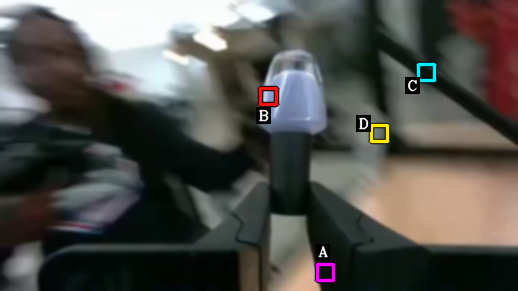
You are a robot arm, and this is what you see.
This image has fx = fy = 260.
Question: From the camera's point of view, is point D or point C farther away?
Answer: Point D.

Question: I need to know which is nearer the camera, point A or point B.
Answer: The nearer one is point A.

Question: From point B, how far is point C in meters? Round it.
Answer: Approximately 0.42 meters.

